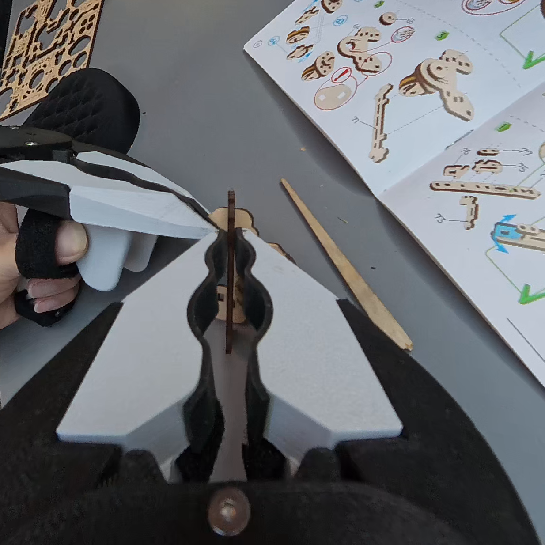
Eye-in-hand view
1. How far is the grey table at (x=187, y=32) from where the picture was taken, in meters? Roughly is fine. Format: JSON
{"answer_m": 0.27}
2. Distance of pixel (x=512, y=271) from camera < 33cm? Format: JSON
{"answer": true}
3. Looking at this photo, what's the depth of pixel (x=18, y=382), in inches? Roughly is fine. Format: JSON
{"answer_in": 9}
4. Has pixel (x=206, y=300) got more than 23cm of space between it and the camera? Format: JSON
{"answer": false}
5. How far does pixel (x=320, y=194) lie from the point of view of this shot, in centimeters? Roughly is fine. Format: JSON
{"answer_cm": 18}
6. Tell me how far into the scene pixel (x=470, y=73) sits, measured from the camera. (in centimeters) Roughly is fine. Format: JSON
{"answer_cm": 16}
